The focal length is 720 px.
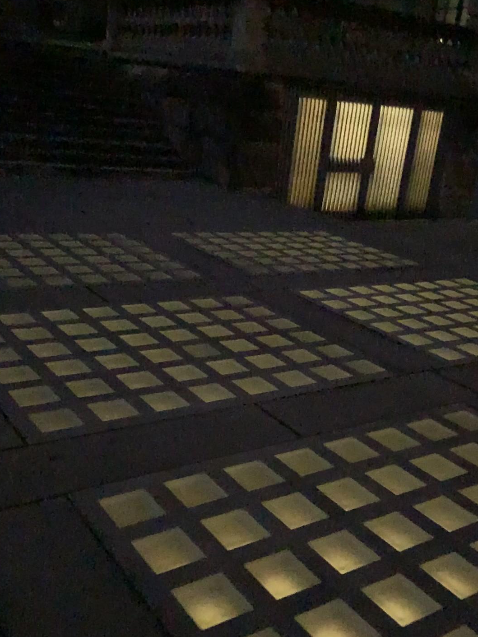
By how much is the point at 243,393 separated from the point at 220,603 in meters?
1.53

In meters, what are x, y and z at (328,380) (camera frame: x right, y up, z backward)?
(0.49, -0.34, -3.88)

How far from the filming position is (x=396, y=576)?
91.8 inches

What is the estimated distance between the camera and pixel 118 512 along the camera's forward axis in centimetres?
250

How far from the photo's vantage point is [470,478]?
9.95ft

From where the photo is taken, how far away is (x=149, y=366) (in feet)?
12.4

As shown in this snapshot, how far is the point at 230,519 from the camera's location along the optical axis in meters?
2.55

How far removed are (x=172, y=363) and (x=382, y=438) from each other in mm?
1199

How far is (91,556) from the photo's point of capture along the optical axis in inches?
88.7

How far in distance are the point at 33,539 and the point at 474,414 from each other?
2.34 meters

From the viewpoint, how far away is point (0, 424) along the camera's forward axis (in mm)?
3007

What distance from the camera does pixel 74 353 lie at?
3.82 meters

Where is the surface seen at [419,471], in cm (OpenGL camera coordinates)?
(77, -65, -304)

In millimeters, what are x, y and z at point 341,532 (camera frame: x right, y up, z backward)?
(366, -762, -2540)

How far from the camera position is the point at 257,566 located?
231 cm
